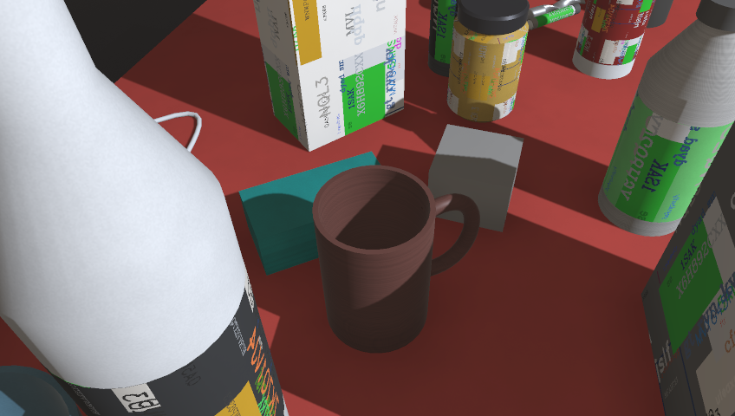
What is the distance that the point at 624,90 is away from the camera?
21.18 inches

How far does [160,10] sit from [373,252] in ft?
8.84

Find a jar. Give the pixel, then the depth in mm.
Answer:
(486, 57), 458 mm

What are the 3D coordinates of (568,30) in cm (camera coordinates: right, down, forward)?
(21.4, -18.9, 61.5)

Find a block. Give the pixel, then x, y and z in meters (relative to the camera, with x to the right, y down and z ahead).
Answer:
(477, 172), at (0.076, -0.025, 0.401)

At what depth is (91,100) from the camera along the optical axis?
14.4cm

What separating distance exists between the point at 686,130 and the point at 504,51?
0.16m

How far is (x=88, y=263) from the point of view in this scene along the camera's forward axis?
152mm

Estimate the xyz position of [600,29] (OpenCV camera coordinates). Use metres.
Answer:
(0.210, -0.162, 0.522)

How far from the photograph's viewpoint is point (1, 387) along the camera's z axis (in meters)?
0.24

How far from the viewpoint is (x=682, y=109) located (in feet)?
1.12

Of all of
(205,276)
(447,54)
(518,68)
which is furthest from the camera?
(447,54)

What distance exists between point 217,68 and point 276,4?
19.3 centimetres

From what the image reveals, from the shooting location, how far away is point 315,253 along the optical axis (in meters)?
0.41

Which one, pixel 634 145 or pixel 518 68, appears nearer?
pixel 634 145

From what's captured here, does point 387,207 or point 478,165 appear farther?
point 478,165

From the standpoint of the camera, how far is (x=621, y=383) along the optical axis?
0.34 metres

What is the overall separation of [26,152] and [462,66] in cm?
38.6

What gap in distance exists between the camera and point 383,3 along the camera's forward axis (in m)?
0.44
